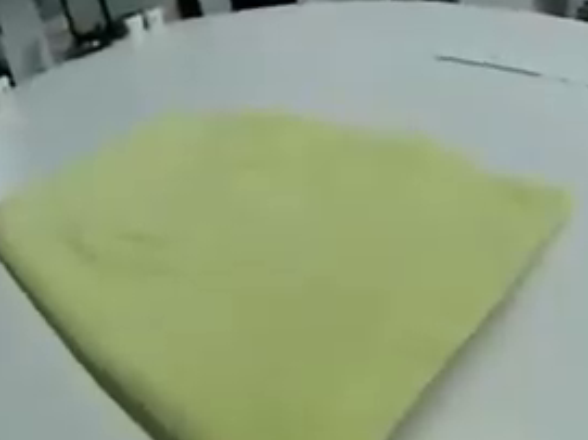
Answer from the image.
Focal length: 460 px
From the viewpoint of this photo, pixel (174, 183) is 30 cm away.
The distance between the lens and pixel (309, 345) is 16 cm.
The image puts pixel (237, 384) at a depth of 15 cm.
